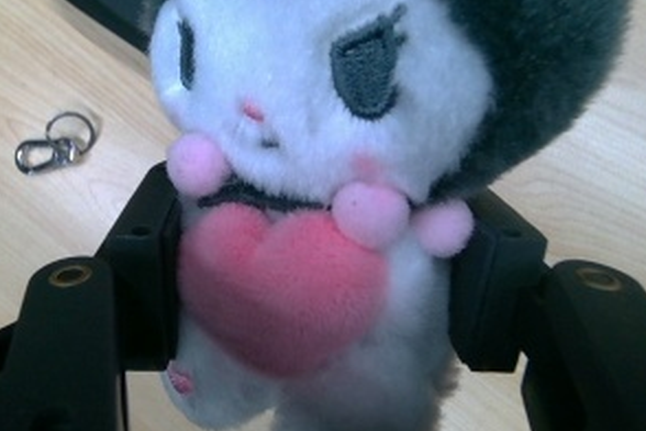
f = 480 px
A vertical line sweeps across the photo from left to right. Which does it reach last, the pink heart at [280, 280] or the plush toy at [383, 47]?
the plush toy

In a mirror-image copy of this photo, is the pink heart at [280, 280] to the left or right of the plush toy at [383, 47]?
right

Taking image rows numbered from the top, is the row of the pink heart at [280, 280] minus the row of the plush toy at [383, 47] positive or negative?
positive

